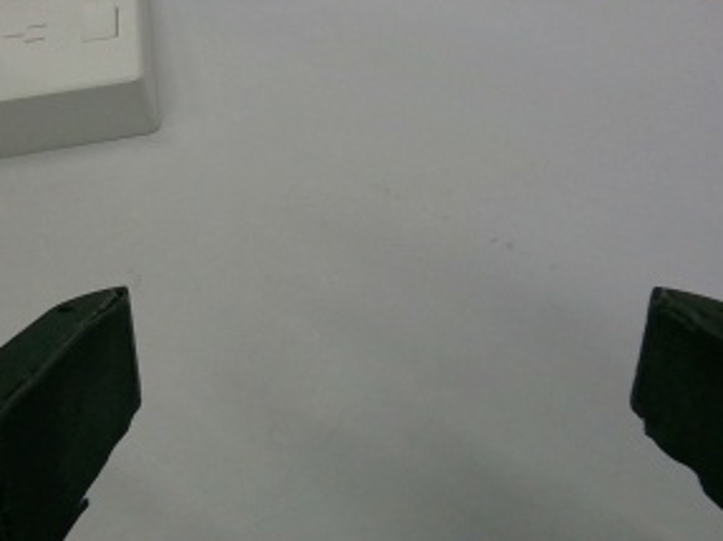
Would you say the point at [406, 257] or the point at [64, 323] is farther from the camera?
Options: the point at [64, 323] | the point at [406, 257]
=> the point at [406, 257]
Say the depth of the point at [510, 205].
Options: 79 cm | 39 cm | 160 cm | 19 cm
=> 19 cm
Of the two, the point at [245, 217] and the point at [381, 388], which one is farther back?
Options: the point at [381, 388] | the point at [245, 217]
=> the point at [245, 217]
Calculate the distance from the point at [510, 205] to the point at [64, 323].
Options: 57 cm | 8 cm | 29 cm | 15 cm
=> 15 cm
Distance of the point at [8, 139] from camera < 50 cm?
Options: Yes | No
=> Yes
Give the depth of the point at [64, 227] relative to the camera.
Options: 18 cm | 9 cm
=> 18 cm
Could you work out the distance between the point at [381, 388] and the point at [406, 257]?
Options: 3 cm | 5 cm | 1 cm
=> 5 cm
